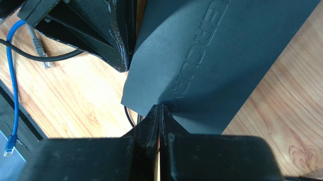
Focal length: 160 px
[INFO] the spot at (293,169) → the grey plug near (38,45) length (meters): 0.336
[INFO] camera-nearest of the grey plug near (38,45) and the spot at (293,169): spot at (293,169)
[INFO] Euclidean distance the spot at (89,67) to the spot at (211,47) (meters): 0.160
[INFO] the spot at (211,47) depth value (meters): 0.120
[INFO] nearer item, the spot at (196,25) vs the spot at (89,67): spot at (196,25)
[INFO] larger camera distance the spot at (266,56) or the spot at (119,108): spot at (119,108)
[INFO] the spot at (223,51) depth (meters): 0.118
